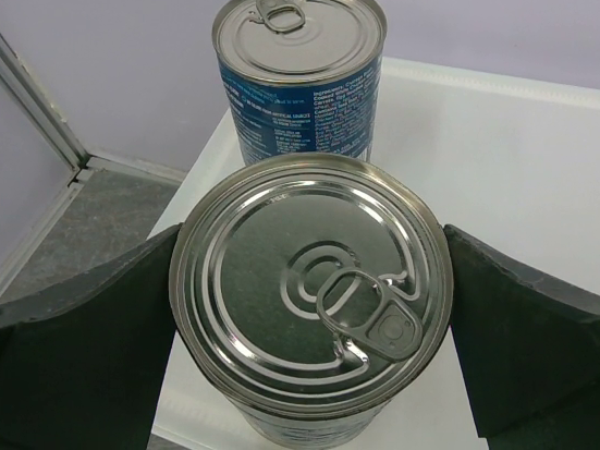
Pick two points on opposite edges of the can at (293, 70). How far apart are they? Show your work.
Real span ≈ 7.8 cm
Edge pixels: (220, 73), (380, 67)
Span in the image = √((380 - 220)² + (73 - 67)²) = 160 px
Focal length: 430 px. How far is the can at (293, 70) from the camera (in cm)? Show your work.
Depth = focal length · real span / span in the image = 430 · 7.8 / 160 = 21.0 cm
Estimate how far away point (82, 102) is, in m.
0.630
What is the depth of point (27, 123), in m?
0.653
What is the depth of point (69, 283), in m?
0.093
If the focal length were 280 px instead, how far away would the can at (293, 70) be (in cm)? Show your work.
Depth = focal length · real span / span in the image = 280 · 7.8 / 160 = 13.7 cm
